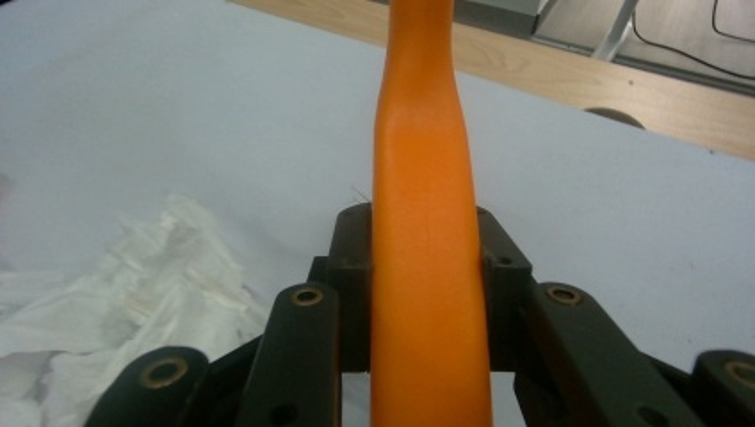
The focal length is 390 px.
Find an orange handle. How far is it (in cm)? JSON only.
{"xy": [431, 369], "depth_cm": 7.0}
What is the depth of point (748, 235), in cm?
18.8
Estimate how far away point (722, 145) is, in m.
0.25
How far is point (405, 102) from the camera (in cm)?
9.7
